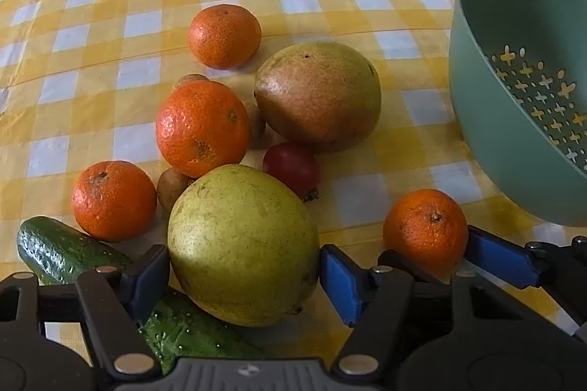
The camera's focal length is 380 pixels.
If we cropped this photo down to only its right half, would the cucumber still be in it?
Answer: no
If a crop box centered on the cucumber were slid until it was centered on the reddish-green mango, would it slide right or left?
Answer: right
